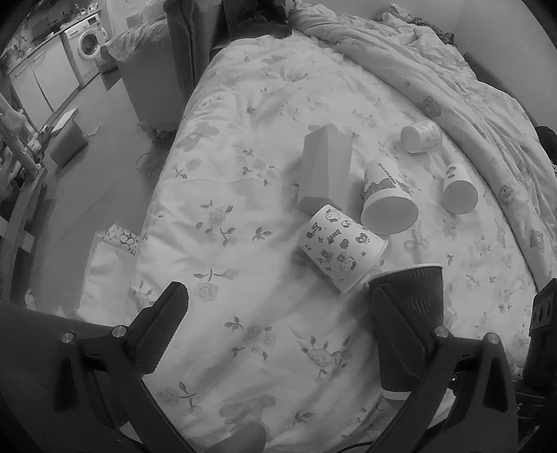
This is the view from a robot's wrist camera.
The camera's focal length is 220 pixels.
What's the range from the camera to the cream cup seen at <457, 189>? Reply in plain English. About 26.5 cm from the camera.
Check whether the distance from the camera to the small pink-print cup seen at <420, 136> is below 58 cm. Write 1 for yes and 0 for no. 1
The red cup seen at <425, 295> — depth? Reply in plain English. That's 15.5 cm.
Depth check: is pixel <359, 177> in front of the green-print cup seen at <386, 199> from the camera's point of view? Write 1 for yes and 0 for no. 0
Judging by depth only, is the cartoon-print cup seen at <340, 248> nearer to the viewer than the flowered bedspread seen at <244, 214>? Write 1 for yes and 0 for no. 1
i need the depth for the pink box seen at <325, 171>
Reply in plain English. Close to 22.8 cm.
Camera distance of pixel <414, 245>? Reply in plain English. Maybe 25.9 cm.
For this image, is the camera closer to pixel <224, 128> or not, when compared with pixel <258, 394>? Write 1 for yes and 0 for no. 0
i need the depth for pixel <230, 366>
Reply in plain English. Looks like 16.6 cm.
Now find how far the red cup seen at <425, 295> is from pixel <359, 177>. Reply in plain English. The distance is about 19.1 cm.
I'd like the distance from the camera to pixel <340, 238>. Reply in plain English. Pixel <340, 238> sits about 18.8 cm away.
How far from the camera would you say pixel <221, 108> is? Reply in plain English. 31.4 cm.
